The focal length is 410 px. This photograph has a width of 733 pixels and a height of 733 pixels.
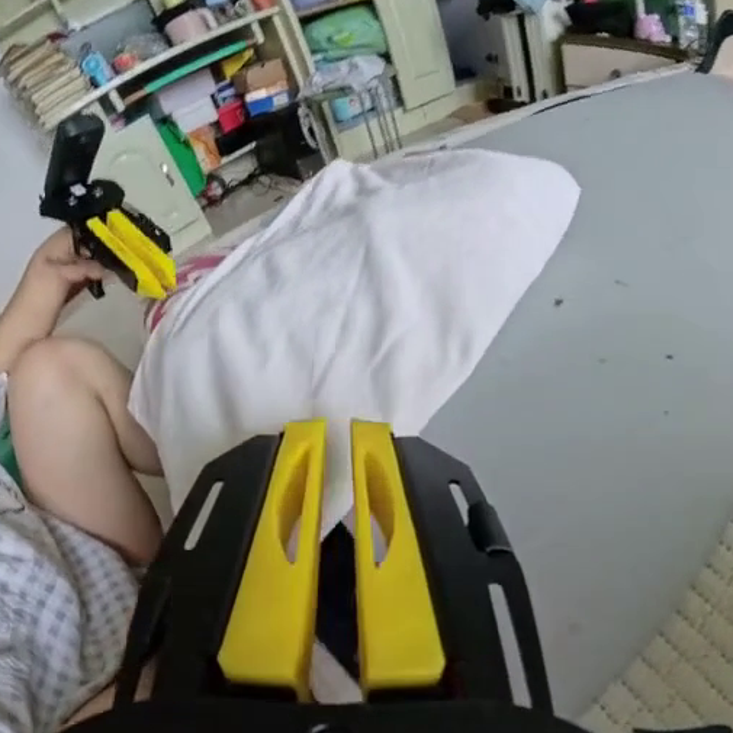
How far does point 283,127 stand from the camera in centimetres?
192.9

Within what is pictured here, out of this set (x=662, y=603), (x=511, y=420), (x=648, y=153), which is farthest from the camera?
(x=648, y=153)

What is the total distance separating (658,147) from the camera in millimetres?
421

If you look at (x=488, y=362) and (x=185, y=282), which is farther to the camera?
(x=185, y=282)

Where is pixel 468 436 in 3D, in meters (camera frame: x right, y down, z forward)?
(0.055, 0.036, 0.216)

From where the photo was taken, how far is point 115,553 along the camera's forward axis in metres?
0.433

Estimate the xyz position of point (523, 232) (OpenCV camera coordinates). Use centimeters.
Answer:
(10.9, -9.5, 27.2)

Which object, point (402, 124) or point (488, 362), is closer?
point (488, 362)

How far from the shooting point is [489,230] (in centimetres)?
26.8

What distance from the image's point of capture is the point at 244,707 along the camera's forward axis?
41 millimetres

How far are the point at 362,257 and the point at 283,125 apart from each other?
2.061 meters

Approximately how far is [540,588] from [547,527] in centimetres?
2.9

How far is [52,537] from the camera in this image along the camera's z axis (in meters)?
0.359

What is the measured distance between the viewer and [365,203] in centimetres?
30.5

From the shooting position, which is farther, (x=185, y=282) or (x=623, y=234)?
(x=185, y=282)

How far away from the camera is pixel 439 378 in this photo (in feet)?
0.773

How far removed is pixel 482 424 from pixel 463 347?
0.159ft

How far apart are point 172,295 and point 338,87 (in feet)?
4.168

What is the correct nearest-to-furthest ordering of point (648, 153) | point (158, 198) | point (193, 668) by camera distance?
point (193, 668) < point (648, 153) < point (158, 198)

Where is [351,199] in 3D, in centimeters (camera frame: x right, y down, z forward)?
(-1.1, -15.0, 35.8)

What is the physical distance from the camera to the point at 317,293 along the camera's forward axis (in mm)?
279

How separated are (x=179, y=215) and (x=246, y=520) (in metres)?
2.229

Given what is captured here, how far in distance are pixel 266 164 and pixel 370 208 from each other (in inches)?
94.97
